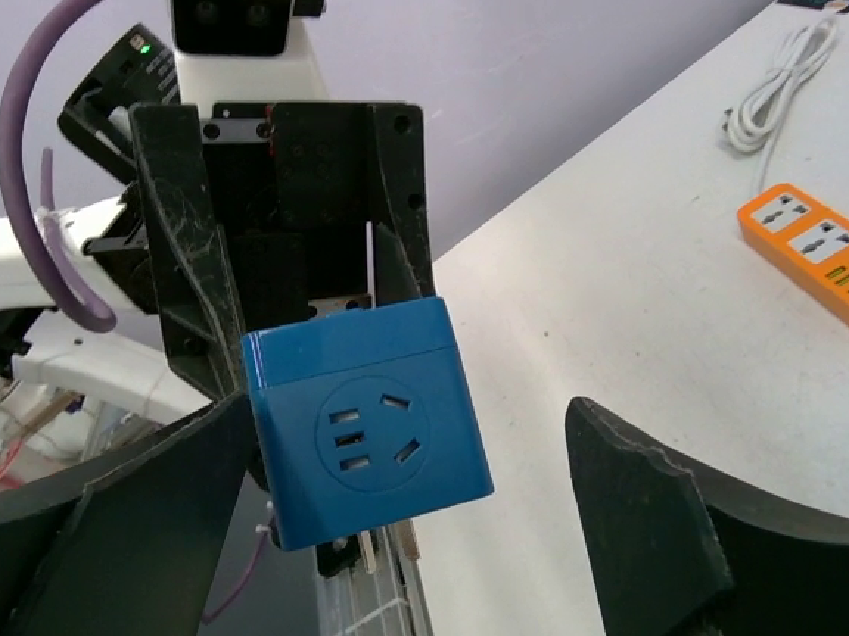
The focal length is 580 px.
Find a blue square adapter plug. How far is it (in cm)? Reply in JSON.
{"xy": [358, 393], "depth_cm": 15.3}
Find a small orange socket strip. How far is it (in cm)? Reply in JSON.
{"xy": [830, 255], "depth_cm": 42.2}
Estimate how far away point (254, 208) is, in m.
0.238
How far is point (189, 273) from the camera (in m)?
0.194
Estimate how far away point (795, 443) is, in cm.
39.0
